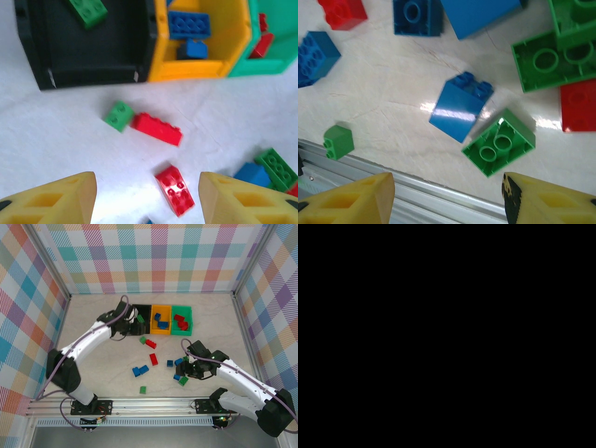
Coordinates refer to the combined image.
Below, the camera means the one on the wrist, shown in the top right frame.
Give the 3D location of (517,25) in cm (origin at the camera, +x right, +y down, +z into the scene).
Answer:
(4.9, -6.0, 12.4)

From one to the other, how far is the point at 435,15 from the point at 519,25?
0.194 ft

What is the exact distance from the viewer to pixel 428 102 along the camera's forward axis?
0.177 metres

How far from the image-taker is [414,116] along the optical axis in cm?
19.1

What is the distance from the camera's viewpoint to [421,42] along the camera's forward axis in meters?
0.158

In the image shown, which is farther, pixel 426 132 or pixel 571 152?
pixel 426 132

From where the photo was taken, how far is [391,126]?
210 mm

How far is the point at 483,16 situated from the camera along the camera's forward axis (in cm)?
10.2

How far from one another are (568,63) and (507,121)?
1.99 inches

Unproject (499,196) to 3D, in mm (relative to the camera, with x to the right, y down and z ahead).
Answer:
(54, 83, 180)

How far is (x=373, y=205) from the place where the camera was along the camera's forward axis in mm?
69

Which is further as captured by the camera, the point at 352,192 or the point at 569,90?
the point at 569,90

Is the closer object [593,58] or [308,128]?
[593,58]

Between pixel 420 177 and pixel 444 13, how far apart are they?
176 millimetres

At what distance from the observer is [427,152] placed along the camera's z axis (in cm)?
20.1

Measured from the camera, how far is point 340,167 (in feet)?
0.954

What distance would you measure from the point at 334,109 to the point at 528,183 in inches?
10.01

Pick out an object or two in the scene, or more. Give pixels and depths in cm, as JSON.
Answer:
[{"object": "blue brick", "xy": [458, 109], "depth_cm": 13.1}]
